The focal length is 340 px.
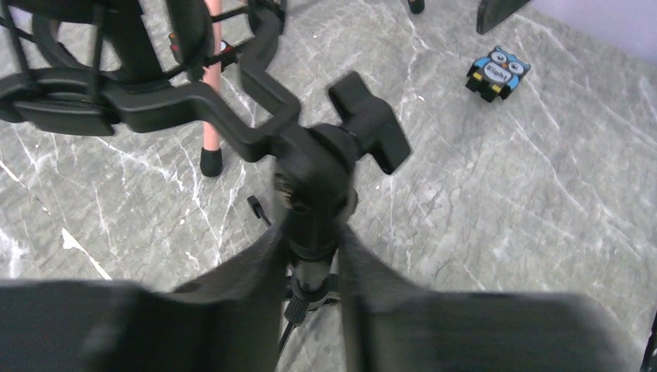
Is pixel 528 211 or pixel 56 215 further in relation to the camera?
pixel 528 211

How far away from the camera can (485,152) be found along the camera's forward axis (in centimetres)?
34.8

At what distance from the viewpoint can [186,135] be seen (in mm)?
334

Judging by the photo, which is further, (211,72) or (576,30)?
(576,30)

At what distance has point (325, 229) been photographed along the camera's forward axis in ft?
0.37

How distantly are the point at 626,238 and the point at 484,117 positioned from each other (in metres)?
0.18

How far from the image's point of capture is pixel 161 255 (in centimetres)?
27.7

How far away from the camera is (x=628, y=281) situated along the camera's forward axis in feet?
0.96

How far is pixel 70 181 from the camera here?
302 millimetres

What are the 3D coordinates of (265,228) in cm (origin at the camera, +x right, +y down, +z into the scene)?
(-5.5, 3.5, 29.4)

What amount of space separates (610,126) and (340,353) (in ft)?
1.28

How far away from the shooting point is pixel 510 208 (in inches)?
12.58

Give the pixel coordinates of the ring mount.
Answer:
(116, 93)

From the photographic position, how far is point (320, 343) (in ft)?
0.83

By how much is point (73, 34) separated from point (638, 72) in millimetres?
698

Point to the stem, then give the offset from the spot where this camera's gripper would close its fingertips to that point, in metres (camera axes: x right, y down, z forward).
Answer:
(314, 232), offset (0.002, -0.002, -0.036)

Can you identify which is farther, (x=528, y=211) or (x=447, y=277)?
(x=528, y=211)

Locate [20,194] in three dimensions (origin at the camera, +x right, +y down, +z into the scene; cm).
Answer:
(-27.2, 0.6, 29.3)

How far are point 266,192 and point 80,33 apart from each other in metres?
0.31
